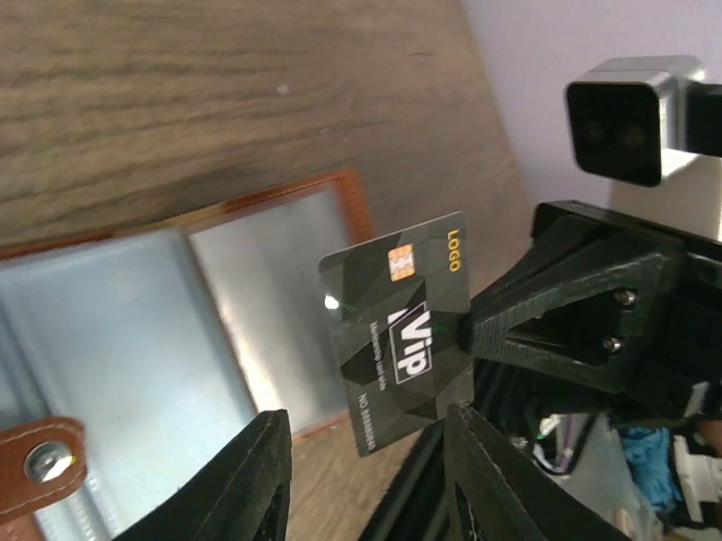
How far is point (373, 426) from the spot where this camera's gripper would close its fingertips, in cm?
6.7

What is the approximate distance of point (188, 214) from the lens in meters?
0.18

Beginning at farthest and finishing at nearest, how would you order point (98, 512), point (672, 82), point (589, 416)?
1. point (589, 416)
2. point (672, 82)
3. point (98, 512)

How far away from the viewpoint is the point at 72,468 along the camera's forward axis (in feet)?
0.38

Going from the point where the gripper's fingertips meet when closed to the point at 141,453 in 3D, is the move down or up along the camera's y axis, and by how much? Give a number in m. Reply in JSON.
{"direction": "down", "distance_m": 0.021}

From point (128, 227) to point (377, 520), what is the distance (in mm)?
190

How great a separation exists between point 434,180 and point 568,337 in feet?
0.74

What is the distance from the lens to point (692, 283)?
0.552ft

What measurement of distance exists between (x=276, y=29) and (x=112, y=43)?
0.11m

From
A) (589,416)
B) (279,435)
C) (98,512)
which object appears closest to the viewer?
(279,435)

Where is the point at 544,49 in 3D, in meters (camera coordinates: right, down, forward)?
(0.243, -0.306, 0.594)

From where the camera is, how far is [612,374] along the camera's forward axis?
0.581 feet

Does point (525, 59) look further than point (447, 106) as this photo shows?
Yes

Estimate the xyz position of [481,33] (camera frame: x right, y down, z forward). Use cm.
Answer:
(16.4, -34.3, 62.4)

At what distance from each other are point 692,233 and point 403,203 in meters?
0.19

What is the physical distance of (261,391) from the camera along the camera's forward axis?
176 mm

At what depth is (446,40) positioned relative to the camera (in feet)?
1.61

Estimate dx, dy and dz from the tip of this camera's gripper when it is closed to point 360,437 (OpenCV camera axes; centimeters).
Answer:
(-0.2, 2.4, 6.4)

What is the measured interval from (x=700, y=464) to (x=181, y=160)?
58.25 inches

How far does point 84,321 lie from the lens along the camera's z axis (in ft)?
0.43

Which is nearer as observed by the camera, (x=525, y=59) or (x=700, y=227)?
(x=700, y=227)

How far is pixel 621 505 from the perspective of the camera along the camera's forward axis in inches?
25.65

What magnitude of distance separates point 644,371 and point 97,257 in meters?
0.21

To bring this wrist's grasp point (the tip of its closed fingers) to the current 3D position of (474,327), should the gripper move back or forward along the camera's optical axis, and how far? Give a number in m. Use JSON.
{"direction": "forward", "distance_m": 0.061}

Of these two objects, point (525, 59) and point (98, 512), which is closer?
point (98, 512)

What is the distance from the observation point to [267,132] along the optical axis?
0.23 meters

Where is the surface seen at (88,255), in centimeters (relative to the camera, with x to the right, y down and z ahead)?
(-8.6, -0.6, 13.6)
